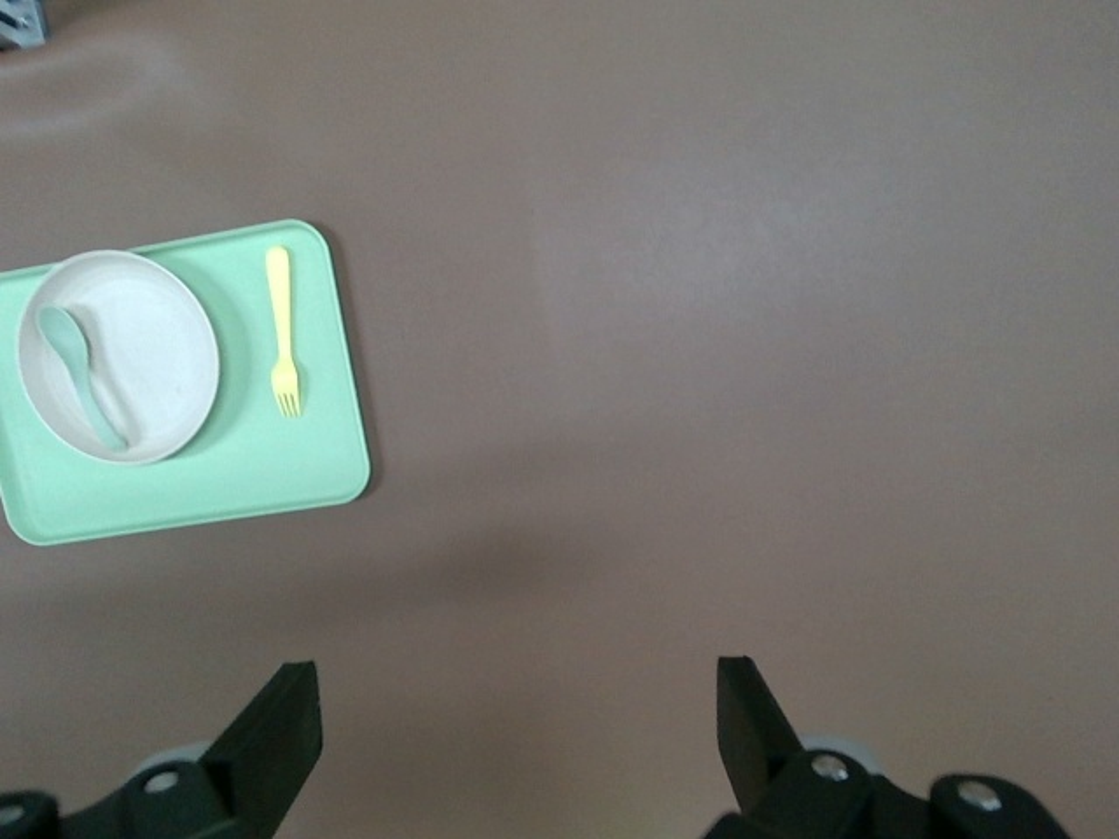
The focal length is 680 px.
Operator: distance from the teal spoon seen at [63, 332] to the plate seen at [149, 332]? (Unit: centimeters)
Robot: 7.7cm.
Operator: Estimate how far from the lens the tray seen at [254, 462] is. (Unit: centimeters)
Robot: 64.6cm.
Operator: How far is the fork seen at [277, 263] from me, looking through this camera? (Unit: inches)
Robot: 24.3in.
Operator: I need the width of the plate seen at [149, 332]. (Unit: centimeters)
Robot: 19.5cm.
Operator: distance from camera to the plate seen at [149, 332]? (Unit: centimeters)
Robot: 63.8cm.
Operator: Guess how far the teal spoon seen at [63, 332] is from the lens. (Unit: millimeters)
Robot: 631mm.
